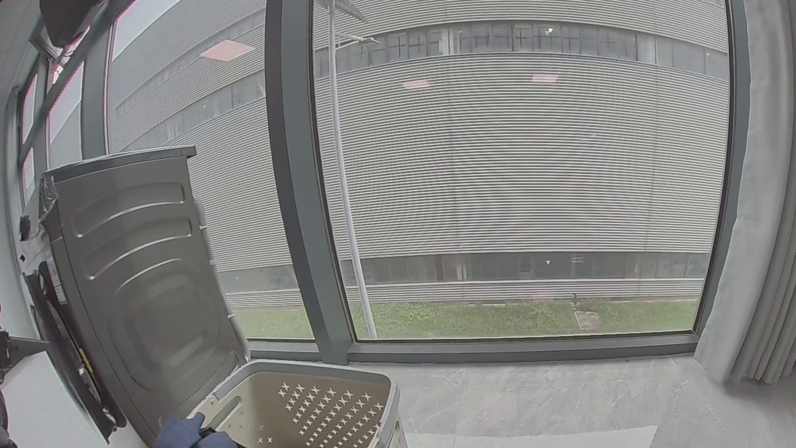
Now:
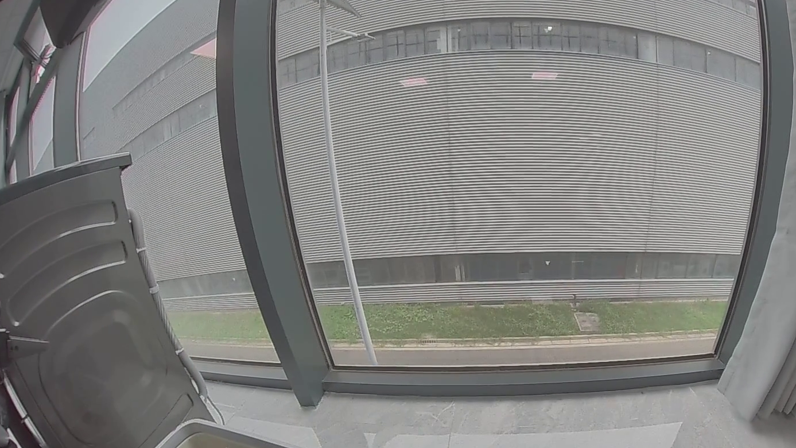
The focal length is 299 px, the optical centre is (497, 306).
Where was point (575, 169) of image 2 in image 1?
[566, 169]
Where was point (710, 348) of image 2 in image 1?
[690, 326]
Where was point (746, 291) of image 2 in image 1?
[717, 271]
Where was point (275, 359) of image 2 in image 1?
[305, 334]
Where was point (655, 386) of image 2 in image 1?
[638, 356]
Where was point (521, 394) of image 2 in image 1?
[522, 361]
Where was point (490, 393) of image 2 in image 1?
[495, 359]
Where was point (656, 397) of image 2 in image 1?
[640, 365]
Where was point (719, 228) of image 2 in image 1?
[692, 218]
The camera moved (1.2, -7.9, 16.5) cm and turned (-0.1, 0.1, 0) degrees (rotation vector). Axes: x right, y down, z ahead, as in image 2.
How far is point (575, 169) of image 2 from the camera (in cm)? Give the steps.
In image 1: (566, 169)
Lens distortion: too large to triangulate
Depth ≈ 72.5 cm
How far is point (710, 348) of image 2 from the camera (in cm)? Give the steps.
In image 1: (690, 326)
Lens distortion: too large to triangulate
Depth ≈ 97.9 cm
